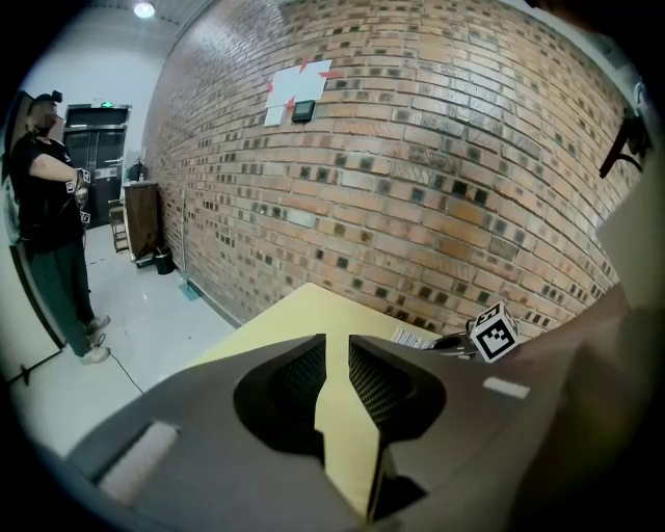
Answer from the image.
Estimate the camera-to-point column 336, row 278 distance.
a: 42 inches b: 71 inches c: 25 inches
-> c
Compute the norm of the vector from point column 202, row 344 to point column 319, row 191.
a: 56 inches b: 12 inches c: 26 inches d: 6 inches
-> a
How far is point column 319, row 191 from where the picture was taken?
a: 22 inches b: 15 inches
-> a
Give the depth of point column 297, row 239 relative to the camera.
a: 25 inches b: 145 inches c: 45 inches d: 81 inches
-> a
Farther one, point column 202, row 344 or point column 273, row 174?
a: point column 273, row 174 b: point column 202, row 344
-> b
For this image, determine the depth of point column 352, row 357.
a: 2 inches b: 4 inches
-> b
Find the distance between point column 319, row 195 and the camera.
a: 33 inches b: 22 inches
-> b
